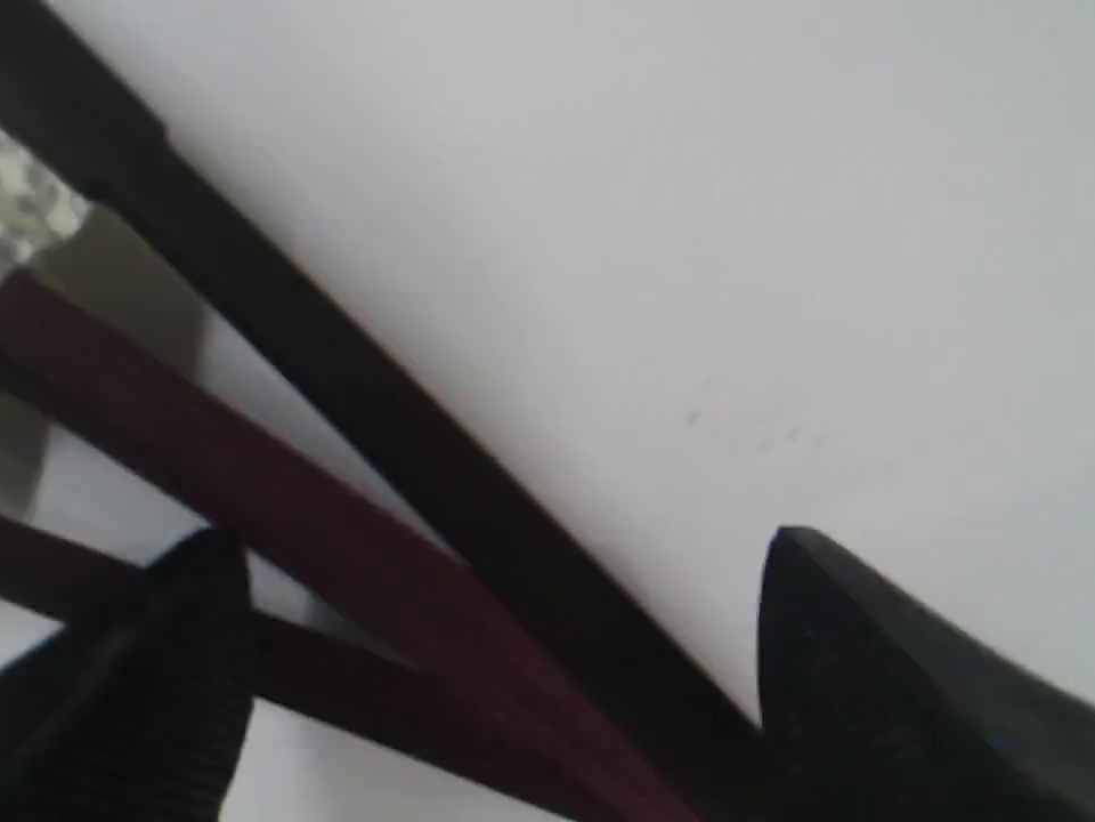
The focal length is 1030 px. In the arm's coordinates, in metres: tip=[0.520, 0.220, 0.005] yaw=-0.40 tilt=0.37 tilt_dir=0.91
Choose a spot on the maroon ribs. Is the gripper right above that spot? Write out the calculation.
Maroon ribs: pixel (218, 457)
Spot straight below the gripper: (495, 583)
Error right in the picture ≈ -0.033 m
Error up in the picture ≈ 0.017 m
Picture right, in the arm's axes = (cos(yaw), sin(yaw)) = (cos(-0.40), sin(-0.40)) = (0.921, -0.389)
Picture up, in the arm's axes = (-sin(yaw), cos(yaw)) = (0.389, 0.921)
Move = error right · picture right + error up · picture up = -0.033 · (0.921, -0.389) + 0.017 · (0.389, 0.921) = (-0.024, 0.028) m
Goal = tip + move = (0.520, 0.220) + (-0.024, 0.028) = (0.496, 0.248) m
Length of the move = √((-0.024)² + 0.028²) = 0.037 m
Lined up (within 0.02 m)? 0.037 ≥ 0.02, so no
